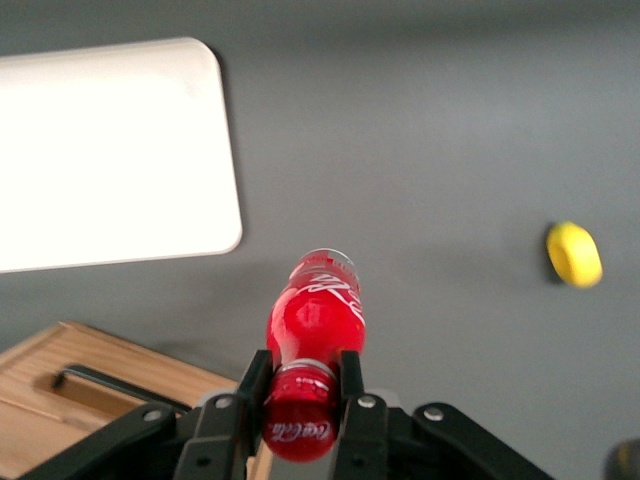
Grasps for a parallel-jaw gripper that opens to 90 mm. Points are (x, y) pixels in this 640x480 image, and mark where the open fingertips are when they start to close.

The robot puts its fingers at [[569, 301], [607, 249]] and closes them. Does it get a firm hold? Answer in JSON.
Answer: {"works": false, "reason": "slips"}

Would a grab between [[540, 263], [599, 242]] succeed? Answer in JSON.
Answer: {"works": true}

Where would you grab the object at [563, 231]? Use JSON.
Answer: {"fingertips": [[537, 257], [603, 250]]}

